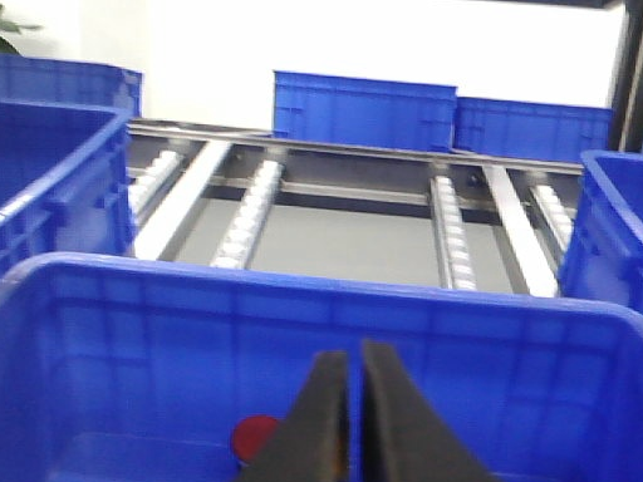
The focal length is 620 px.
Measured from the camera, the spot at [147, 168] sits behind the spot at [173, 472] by 62.5 cm.
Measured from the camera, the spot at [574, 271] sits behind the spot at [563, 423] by 23.3 cm.
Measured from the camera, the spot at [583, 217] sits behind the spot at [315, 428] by 58.4 cm.
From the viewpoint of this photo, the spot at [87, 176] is 62.1 cm away.
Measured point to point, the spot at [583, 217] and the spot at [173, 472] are 48.4 cm apart.
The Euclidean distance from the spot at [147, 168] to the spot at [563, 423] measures 85.1 cm.
